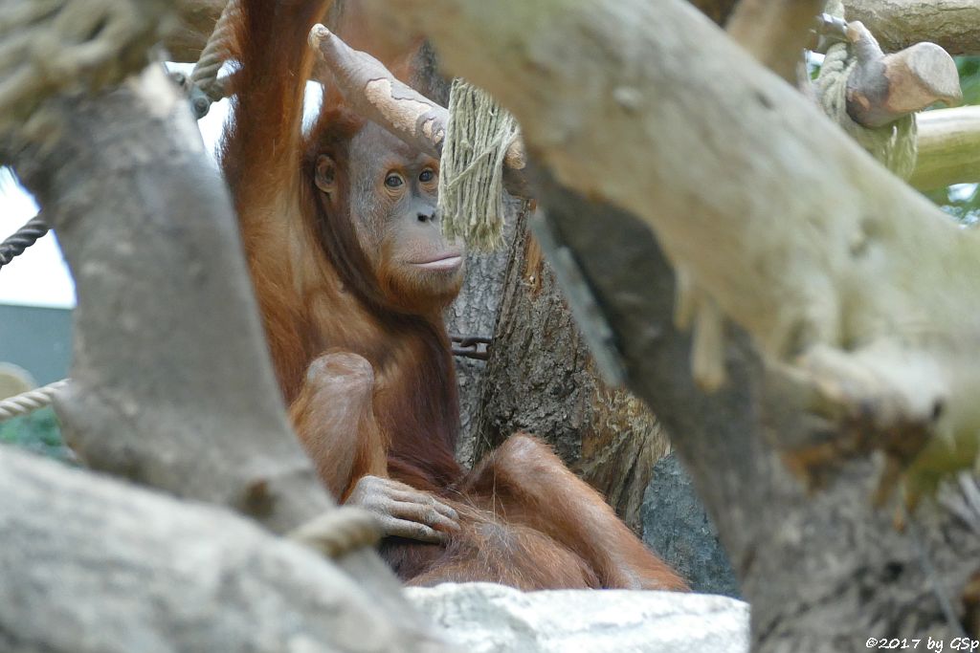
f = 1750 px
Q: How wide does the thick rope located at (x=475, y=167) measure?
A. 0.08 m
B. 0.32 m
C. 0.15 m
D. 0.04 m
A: A
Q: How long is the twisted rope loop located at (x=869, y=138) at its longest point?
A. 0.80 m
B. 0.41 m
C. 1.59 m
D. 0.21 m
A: D
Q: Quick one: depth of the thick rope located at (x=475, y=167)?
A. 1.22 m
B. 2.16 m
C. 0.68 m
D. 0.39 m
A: B
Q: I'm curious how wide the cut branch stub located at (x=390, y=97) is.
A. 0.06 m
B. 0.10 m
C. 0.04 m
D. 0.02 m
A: A
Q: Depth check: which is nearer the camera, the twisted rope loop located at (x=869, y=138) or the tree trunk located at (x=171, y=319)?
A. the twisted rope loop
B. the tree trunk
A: B
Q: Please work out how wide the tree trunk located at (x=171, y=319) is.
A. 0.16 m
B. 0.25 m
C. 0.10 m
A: A
